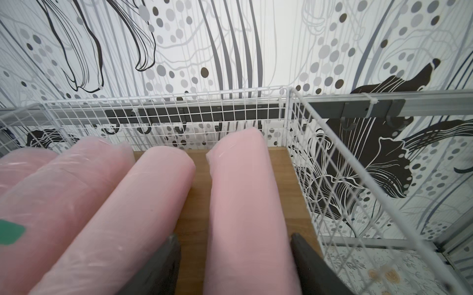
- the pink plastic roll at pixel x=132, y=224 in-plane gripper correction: 57 mm left; 11 mm up
